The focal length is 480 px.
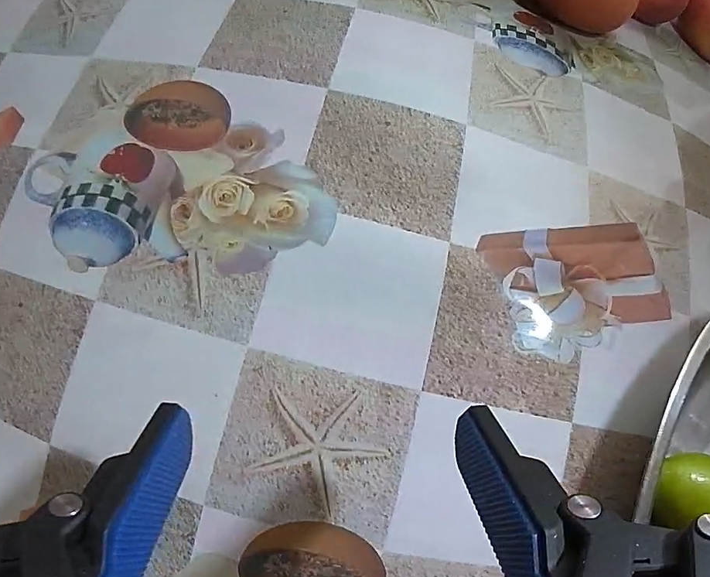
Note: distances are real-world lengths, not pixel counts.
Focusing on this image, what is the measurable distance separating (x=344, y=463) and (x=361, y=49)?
0.192 meters

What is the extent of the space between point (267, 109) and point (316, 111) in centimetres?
2.3

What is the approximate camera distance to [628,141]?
0.732ft

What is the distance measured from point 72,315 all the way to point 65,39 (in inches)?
6.62

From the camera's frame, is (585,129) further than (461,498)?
Yes

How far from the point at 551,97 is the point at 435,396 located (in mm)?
169

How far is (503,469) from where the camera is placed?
0.297 feet

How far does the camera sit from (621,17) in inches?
8.86

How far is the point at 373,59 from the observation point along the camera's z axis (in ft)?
0.714

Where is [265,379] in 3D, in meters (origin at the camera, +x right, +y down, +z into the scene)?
(-0.032, 0.033, 0.170)

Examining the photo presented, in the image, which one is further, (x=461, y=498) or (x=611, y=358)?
(x=611, y=358)

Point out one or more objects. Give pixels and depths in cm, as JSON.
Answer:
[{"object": "bowl", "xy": [683, 387], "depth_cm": 15.1}]

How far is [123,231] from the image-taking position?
0.180 meters

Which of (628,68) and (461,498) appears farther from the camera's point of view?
(628,68)

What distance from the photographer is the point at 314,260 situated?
18.5 cm

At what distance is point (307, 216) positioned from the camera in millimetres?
190

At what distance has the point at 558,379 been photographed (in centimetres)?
18.1

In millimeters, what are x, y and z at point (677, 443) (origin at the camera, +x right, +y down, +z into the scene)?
(151, 72, 176)
